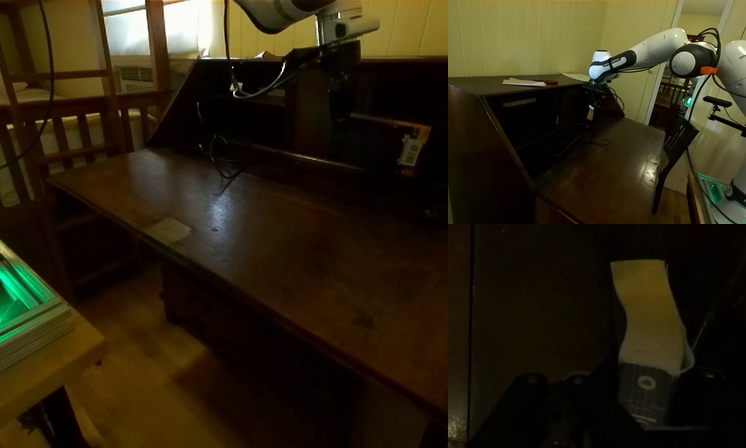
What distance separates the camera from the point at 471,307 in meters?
0.27

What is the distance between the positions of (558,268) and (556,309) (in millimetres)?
41

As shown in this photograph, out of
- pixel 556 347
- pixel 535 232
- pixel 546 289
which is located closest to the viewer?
pixel 535 232

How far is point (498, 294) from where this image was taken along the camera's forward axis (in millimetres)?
265

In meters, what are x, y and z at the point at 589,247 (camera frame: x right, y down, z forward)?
(-0.007, -0.074, 0.245)

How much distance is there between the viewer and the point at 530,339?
29.3cm

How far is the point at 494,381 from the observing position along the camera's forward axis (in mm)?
321

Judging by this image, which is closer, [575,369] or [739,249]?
[739,249]

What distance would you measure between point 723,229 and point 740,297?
0.224 ft

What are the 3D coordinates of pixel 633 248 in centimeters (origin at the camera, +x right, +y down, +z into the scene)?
(3.1, -7.5, 24.7)

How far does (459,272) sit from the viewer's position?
0.25 m

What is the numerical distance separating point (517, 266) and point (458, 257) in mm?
50

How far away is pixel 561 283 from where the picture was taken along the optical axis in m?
0.26

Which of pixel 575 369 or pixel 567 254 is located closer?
pixel 567 254

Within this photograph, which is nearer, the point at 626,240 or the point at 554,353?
the point at 626,240

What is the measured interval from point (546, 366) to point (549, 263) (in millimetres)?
115

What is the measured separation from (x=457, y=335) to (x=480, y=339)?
22mm

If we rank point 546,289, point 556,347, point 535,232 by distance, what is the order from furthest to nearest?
point 556,347, point 546,289, point 535,232

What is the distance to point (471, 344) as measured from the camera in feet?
0.96

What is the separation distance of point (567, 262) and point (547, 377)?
0.13 m

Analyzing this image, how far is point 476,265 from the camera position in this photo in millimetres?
249

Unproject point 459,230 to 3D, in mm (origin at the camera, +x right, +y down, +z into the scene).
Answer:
(-111, -85, 232)

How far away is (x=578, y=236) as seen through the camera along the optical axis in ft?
0.79
